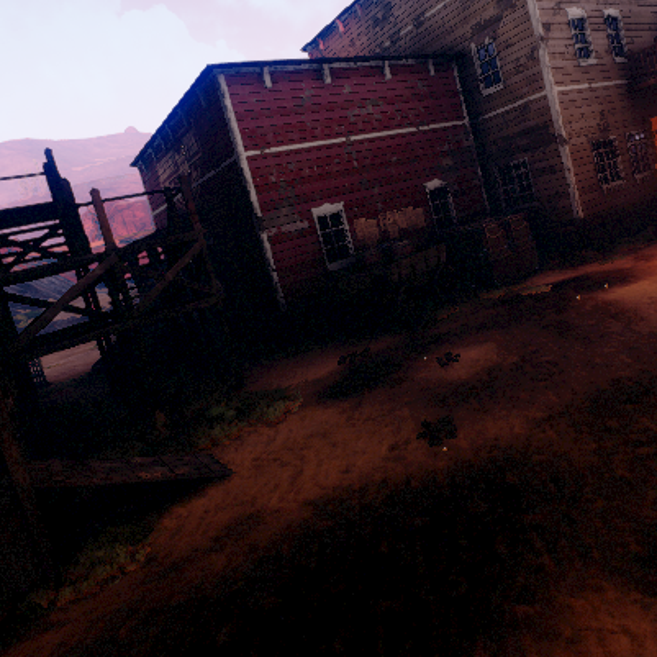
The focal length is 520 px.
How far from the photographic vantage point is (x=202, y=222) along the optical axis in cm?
1636

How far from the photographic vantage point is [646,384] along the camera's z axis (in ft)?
20.2

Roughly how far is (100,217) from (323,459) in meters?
6.41

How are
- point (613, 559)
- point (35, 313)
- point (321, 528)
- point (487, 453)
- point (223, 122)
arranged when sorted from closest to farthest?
point (613, 559), point (321, 528), point (487, 453), point (223, 122), point (35, 313)

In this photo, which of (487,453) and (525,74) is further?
(525,74)

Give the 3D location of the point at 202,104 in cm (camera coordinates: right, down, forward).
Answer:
(-324, -581, 1326)

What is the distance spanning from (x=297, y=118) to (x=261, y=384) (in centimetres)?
692

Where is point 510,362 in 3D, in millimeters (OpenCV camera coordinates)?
(2900, 531, 8223)

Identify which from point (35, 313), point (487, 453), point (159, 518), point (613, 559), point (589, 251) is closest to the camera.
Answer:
point (613, 559)

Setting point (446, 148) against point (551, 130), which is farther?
point (446, 148)

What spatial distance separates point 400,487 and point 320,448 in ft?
5.88

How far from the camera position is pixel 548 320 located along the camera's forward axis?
9.86m

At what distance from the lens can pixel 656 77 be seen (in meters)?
14.8

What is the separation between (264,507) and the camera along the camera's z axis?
20.0 ft

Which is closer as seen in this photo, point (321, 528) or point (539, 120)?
point (321, 528)

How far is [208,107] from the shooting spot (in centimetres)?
1321

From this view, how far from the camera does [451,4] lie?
51.5 ft

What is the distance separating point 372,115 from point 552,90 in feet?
17.2

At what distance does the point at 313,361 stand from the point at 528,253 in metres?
7.33

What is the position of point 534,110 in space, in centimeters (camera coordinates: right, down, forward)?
(617, -650, 1452)

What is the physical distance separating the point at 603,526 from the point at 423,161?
13058 mm

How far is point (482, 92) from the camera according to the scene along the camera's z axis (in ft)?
51.7

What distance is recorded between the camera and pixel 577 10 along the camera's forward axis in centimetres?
1432
